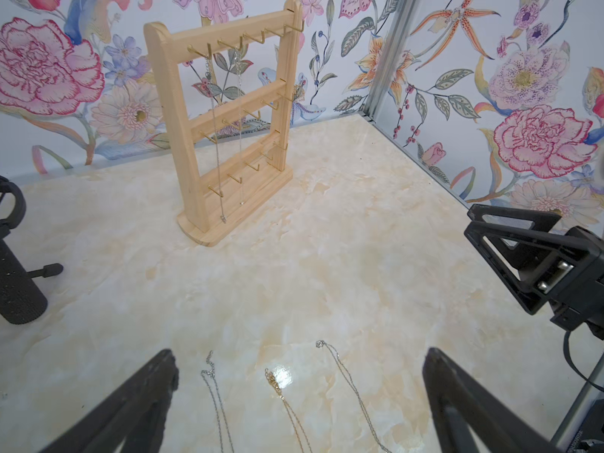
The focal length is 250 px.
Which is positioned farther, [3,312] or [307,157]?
[307,157]

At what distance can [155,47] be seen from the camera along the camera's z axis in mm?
236

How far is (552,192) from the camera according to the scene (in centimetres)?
51.7

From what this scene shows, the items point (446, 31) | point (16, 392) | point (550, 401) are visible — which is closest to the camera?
point (16, 392)

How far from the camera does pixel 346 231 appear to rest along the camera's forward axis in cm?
49.2

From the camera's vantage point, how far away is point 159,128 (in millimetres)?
533

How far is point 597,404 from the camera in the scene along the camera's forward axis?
370 mm

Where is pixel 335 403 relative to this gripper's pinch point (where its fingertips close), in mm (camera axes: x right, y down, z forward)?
(41, 160, 227)

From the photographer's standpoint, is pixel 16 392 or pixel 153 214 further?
pixel 153 214

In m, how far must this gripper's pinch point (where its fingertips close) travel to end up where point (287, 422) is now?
0.269

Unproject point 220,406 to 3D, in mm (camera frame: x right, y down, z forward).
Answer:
(-96, 198, 304)

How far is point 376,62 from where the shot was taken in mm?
725

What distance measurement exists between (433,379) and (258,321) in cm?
30.7

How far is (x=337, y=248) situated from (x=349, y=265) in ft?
0.116

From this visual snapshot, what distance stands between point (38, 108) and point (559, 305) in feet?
2.346

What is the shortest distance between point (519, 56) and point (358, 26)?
0.349 metres

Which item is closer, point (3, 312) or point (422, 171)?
point (3, 312)

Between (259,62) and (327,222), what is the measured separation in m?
0.363

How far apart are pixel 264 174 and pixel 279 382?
0.354 metres

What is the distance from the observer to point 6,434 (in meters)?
0.262

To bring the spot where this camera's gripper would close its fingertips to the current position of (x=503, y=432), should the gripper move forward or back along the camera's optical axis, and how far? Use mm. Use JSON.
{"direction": "back", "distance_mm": 35}

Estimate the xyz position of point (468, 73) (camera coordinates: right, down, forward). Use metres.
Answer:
(0.383, -0.331, 0.579)

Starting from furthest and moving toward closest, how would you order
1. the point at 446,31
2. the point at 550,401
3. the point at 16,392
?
the point at 446,31, the point at 550,401, the point at 16,392

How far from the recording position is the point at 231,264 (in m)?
0.413

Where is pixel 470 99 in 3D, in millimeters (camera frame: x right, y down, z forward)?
(396, -279, 591)

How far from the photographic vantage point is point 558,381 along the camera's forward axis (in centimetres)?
38.3

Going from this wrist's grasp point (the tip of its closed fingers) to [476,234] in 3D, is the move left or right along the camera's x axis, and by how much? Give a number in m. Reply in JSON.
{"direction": "right", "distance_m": 0.162}
